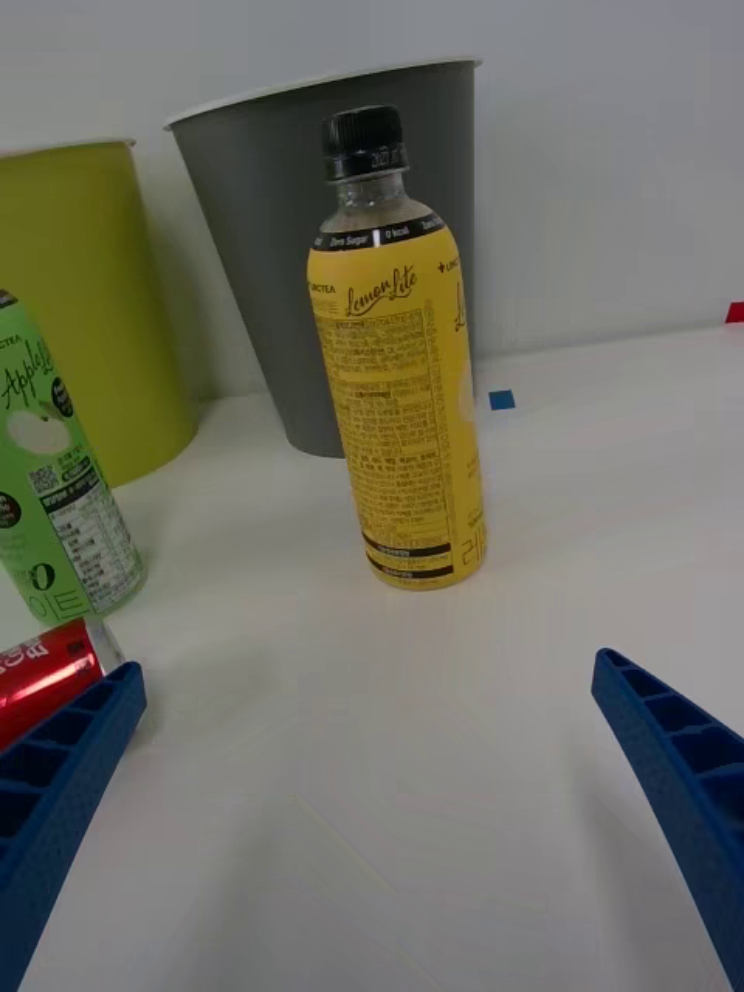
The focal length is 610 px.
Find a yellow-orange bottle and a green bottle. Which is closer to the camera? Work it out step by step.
Yellow-orange bottle: at (397, 374), depth: about 24.2 cm
Green bottle: at (64, 482), depth: about 29.1 cm
Compare the depths: 24.2 < 29.1
Closer to the camera: yellow-orange bottle
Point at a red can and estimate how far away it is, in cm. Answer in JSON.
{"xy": [47, 675], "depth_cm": 22.5}
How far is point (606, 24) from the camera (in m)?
0.431
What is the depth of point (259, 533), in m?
0.374
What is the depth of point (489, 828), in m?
0.196
